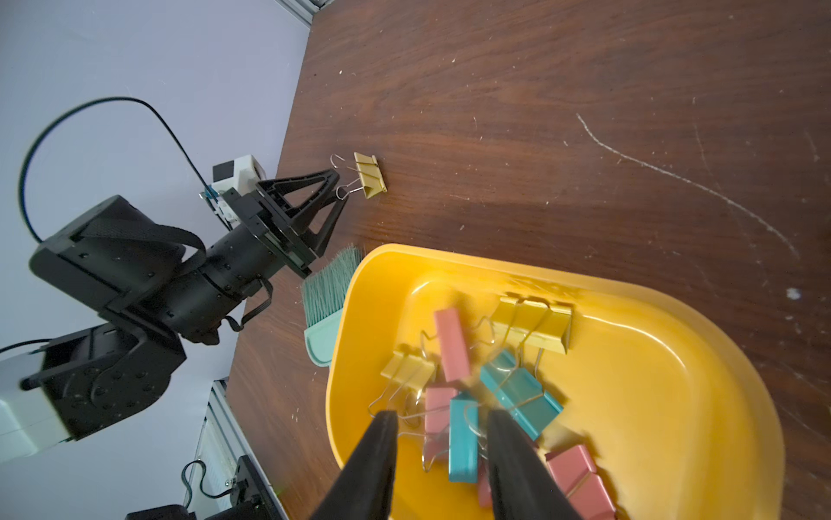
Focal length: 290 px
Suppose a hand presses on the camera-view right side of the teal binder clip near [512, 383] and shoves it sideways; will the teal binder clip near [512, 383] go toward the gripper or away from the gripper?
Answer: toward the gripper
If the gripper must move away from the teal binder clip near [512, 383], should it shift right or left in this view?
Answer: left
